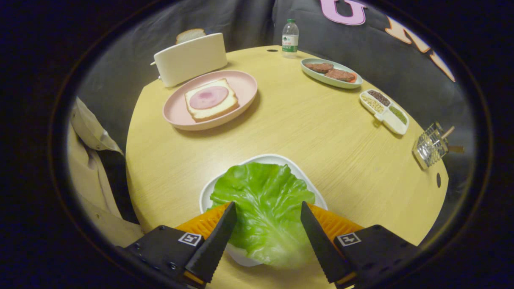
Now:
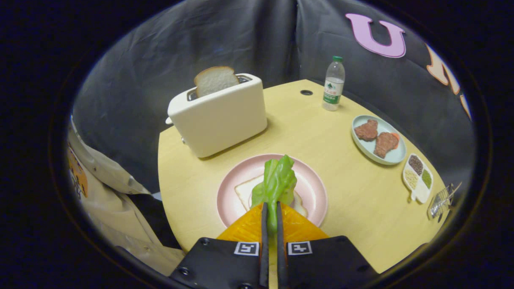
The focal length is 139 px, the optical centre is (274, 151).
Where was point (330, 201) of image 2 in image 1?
[267, 106]
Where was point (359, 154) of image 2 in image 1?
[307, 80]
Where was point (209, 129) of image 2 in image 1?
[180, 65]
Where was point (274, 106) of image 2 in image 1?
[239, 58]
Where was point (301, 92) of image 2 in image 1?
[268, 50]
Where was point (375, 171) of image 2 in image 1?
[324, 92]
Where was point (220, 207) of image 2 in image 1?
[171, 110]
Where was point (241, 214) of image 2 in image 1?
[185, 114]
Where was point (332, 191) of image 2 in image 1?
[270, 99]
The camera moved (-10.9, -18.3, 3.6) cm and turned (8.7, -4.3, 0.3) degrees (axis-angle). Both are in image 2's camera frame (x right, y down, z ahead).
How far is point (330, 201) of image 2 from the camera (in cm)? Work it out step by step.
Same point in image 1: (267, 106)
Lens distortion: too large to triangulate
Depth ≈ 25.2 cm
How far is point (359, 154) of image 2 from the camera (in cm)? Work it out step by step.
Same point in image 1: (307, 80)
Lens distortion: too large to triangulate
Depth ≈ 32.2 cm
